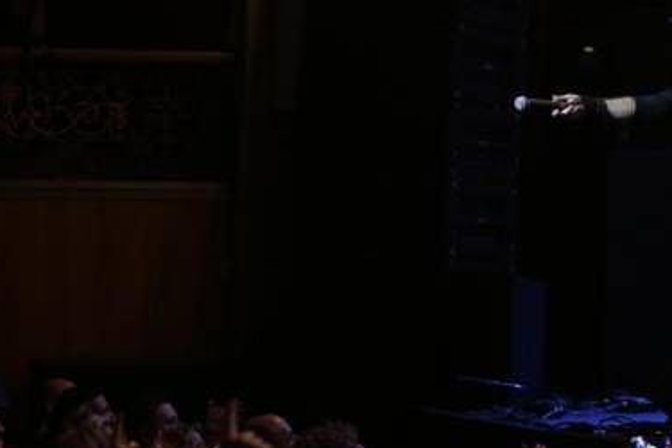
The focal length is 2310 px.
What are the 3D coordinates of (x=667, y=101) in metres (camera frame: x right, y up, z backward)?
(1.29, 0.48, -8.89)

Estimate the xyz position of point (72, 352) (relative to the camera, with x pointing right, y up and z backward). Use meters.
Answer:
(-1.27, -0.62, -11.28)

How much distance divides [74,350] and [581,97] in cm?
341

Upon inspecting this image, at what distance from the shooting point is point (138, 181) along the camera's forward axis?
37.0 ft

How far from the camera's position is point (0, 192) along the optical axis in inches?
442

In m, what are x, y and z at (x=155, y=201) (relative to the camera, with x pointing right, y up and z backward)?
(-0.88, 0.11, -11.31)

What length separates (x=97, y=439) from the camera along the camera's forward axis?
670cm

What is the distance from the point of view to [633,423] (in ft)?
30.1

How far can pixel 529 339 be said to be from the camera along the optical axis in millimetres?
9948

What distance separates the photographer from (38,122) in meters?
11.2

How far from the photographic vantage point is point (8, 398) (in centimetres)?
1101

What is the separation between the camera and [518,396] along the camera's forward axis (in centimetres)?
984

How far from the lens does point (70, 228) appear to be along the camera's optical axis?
11265 millimetres
